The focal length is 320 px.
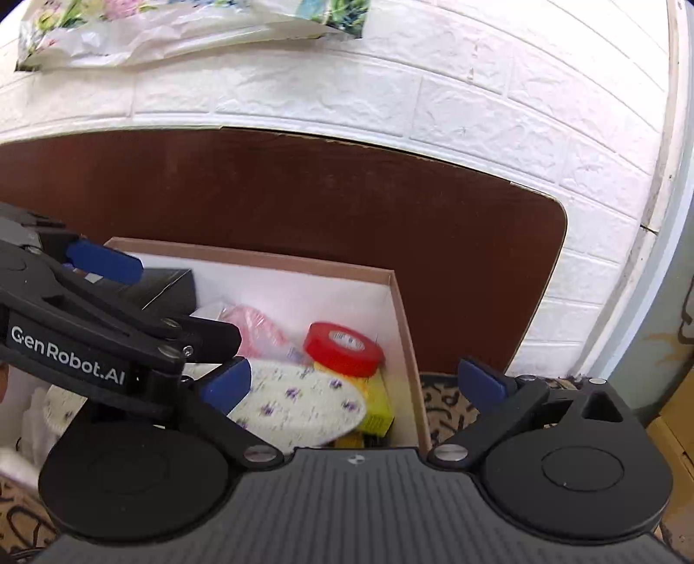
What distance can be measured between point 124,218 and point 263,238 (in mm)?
160

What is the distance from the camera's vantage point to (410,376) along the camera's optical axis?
199mm

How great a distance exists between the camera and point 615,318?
402mm

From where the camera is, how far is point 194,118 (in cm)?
26.2

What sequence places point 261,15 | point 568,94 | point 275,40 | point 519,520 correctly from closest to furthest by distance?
point 519,520 → point 261,15 → point 275,40 → point 568,94

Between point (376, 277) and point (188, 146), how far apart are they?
0.701ft

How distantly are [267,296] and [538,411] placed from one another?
267 millimetres

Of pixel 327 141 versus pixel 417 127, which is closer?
pixel 327 141

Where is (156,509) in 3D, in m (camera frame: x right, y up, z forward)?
(-0.033, -0.037, 0.035)

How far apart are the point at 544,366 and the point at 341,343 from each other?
1.237ft

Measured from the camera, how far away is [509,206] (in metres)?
0.284

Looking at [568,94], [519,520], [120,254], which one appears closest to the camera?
[519,520]

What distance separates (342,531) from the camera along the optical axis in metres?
0.038

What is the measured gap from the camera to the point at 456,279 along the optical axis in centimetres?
31.6

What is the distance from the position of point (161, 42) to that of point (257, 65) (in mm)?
105

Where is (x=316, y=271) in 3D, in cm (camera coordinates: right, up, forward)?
(-3.7, 1.1, 29.5)

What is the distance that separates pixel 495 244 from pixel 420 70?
0.616 feet

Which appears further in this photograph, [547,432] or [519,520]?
[547,432]

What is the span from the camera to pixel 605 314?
41.1 centimetres

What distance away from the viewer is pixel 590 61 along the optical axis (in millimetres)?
243

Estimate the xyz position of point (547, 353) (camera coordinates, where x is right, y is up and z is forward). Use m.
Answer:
(0.303, -0.112, 0.443)

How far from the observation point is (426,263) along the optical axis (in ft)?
1.009

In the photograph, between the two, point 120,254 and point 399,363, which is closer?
point 120,254
